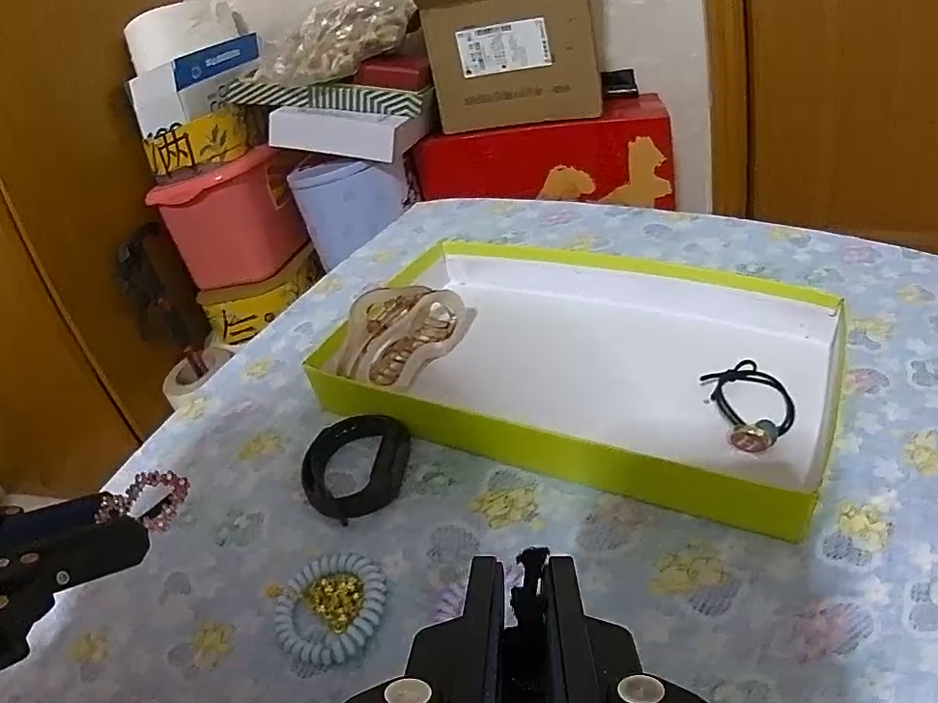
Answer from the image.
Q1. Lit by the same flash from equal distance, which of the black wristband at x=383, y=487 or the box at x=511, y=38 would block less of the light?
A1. The black wristband

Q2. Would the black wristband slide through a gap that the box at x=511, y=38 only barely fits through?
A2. Yes

